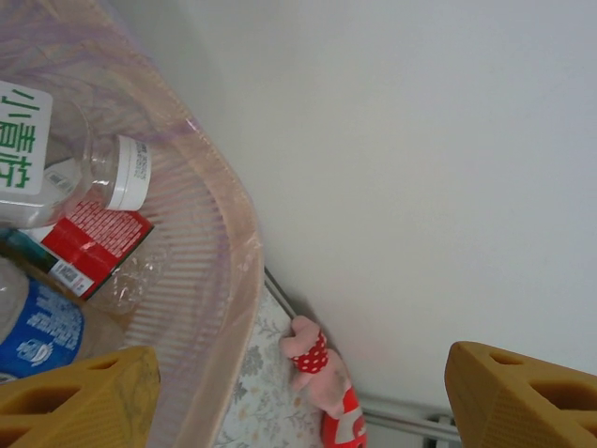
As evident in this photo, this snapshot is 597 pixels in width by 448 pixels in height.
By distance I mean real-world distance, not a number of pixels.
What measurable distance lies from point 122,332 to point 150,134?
130 mm

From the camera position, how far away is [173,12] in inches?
17.15

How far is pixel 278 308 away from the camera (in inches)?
28.57

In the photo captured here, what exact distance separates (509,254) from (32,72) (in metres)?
0.549

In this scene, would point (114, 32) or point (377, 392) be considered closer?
point (114, 32)

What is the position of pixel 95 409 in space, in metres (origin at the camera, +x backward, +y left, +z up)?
(-0.067, 0.037, -0.034)

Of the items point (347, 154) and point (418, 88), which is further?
point (347, 154)

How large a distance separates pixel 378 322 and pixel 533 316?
0.274 meters

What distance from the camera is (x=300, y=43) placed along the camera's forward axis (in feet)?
1.332

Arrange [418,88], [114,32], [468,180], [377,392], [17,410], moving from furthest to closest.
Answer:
1. [377,392]
2. [468,180]
3. [418,88]
4. [114,32]
5. [17,410]

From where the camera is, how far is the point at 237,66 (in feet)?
1.489

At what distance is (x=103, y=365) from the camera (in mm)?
80

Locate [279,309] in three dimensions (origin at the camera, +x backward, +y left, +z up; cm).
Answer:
(-72.8, 3.8, -16.8)

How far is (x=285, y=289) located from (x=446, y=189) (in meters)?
0.421

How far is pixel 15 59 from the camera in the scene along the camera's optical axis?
0.173 metres

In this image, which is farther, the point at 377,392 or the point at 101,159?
the point at 377,392

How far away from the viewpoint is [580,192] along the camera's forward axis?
0.414 metres

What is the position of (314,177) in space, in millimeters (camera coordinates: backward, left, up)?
(-533, -24, 67)

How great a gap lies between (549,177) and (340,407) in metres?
0.574

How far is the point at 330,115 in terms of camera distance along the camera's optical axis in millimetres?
455

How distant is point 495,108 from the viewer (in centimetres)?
38.2

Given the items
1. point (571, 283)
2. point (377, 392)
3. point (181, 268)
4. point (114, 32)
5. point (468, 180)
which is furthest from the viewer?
point (377, 392)

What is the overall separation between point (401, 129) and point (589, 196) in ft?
0.729
